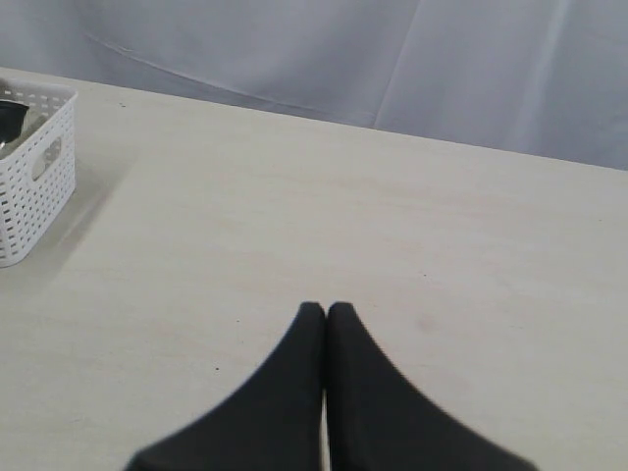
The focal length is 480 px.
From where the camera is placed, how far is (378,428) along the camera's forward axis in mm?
65

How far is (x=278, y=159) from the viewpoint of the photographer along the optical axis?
56.5 centimetres

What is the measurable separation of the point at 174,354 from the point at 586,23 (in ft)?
2.54

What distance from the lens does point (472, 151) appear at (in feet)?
2.18

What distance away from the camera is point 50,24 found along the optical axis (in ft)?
2.56

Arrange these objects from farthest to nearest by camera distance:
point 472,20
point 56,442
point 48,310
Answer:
point 472,20 → point 48,310 → point 56,442

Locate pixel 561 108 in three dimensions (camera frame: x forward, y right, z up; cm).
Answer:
(81.9, 41.8, 18.1)

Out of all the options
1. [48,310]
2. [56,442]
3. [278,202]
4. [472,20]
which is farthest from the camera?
[472,20]

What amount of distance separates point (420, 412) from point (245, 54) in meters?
0.81

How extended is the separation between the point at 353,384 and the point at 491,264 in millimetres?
423

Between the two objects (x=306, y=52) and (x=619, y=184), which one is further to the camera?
(x=306, y=52)

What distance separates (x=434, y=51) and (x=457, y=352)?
56.8 centimetres

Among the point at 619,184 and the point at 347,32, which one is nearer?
the point at 619,184

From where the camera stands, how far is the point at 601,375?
1.243 ft

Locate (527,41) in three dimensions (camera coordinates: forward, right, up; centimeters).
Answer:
(77.3, 34.0, 27.6)

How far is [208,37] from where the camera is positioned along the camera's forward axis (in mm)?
796

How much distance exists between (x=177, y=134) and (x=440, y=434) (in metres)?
0.56

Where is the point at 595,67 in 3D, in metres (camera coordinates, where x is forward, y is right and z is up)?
(0.783, 0.453, 0.239)

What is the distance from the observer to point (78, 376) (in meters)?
0.30

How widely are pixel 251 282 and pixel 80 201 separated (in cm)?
18.4

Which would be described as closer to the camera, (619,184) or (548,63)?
(619,184)

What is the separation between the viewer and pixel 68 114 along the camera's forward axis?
16.46 inches

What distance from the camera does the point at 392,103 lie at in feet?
2.76
